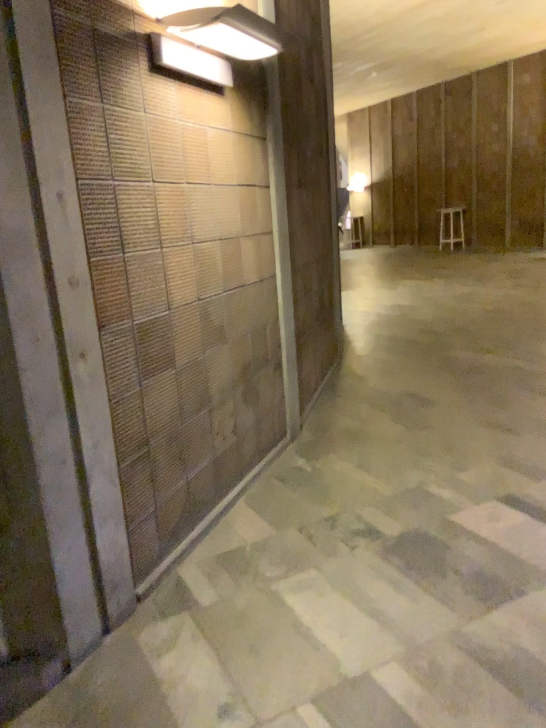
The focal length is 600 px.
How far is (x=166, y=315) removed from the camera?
2.45 meters

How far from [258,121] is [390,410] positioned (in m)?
2.18

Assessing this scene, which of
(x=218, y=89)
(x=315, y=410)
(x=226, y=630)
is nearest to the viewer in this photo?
(x=226, y=630)

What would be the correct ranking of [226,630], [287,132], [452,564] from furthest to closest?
1. [287,132]
2. [452,564]
3. [226,630]

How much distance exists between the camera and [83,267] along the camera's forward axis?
1.97 m

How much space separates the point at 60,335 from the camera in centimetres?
188

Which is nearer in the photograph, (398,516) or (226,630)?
(226,630)

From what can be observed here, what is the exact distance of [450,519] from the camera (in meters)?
2.79

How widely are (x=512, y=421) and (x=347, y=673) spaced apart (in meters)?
2.53

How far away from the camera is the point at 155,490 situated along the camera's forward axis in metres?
2.41

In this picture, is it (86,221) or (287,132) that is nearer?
(86,221)

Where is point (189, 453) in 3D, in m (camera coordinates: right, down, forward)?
(-0.37, 0.39, 2.65)

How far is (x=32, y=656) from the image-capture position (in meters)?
1.95

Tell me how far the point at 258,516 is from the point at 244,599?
2.15 feet

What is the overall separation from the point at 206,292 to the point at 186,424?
61 centimetres

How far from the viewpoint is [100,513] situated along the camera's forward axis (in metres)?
2.08

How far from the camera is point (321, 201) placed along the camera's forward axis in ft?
16.1

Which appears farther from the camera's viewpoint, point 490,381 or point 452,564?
point 490,381

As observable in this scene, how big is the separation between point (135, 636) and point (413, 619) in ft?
3.22

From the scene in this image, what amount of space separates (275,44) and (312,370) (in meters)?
2.52

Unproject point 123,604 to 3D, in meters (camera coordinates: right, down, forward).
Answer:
(-0.55, 0.89, 2.22)

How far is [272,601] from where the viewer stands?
7.45 feet

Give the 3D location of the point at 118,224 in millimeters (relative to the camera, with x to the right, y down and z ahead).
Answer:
(-557, -502, 2146)
